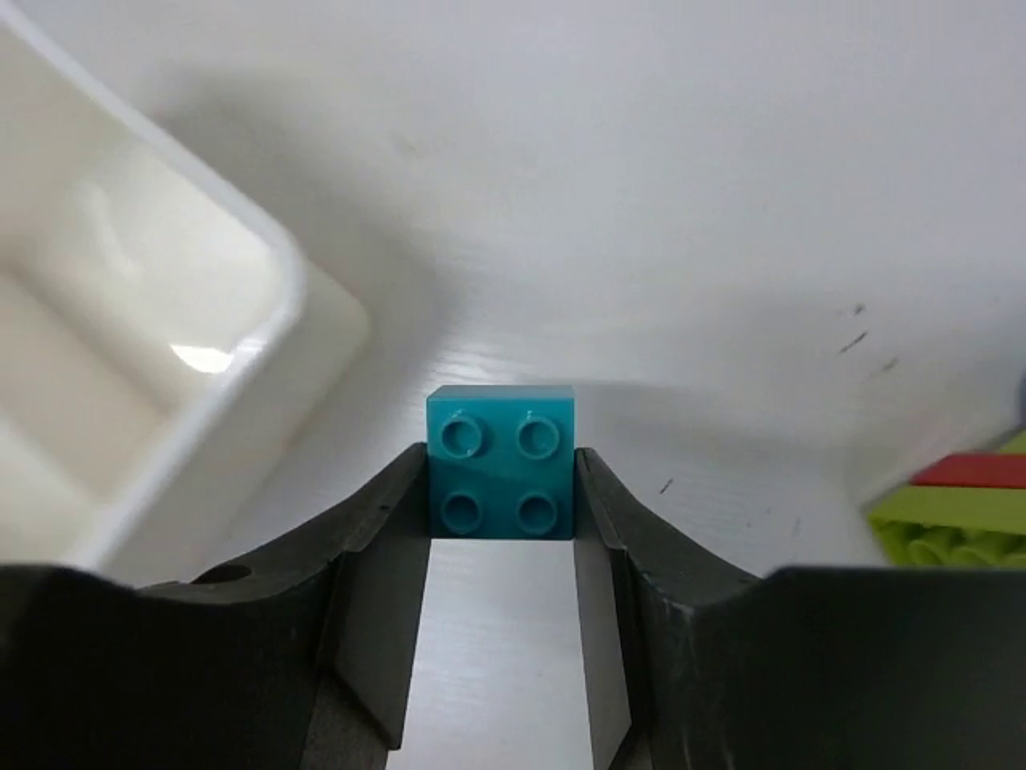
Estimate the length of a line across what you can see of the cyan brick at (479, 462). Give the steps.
True size ≈ 3.1 cm
Opposite edges: (428, 462), (573, 462)
Apparent size = 573 − 428 = 145 px
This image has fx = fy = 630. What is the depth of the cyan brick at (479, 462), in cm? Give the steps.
Distance from the camera = focal length × true size / apparent size = 630 × 3.1 / 145 = 13.5 cm
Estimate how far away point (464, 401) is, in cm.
13.4
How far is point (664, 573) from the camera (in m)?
0.076
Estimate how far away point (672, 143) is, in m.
0.216
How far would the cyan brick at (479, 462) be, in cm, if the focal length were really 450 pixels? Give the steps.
Distance from the camera = focal length × true size / apparent size = 450 × 3.1 / 145 = 9.6 cm
